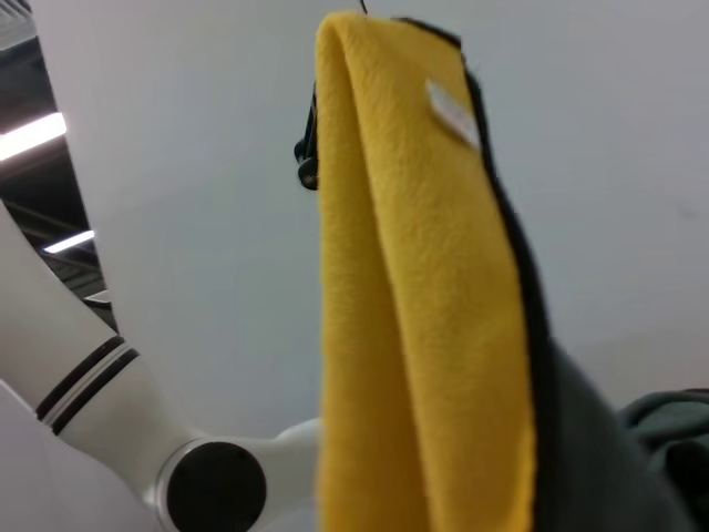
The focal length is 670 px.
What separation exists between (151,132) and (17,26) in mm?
1352

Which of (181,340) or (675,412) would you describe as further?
(181,340)

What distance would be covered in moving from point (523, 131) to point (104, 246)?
0.474 meters

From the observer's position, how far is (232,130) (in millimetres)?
754

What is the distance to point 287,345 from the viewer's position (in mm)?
713

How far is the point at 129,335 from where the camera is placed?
28.92 inches

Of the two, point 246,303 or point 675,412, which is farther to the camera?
point 246,303

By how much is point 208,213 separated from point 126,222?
0.306ft

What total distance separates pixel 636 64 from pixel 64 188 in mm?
2892

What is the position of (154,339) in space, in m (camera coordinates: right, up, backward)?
(-0.225, -0.078, -0.731)

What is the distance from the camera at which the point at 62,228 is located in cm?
348.7

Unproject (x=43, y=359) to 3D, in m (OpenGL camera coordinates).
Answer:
(-0.203, -0.058, -0.432)

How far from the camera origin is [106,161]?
763mm

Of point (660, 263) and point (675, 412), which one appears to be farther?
point (660, 263)

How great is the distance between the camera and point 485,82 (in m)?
0.729

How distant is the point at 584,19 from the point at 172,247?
510 mm

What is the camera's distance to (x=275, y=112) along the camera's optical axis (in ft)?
2.469

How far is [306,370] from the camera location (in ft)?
2.318

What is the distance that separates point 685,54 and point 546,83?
0.141 metres

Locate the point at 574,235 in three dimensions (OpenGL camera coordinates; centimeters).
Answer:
(21.7, 3.3, -68.8)

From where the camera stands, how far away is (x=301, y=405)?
70.2 cm
